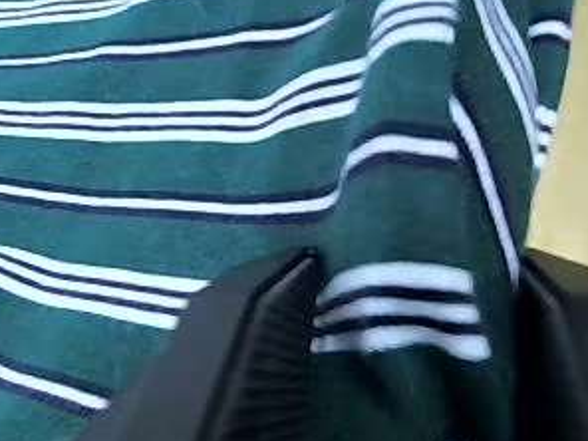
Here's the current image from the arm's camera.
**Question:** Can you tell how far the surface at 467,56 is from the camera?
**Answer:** 9.7cm

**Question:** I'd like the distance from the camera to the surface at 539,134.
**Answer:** 11.7cm

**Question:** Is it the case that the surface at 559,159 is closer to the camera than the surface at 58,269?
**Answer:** yes

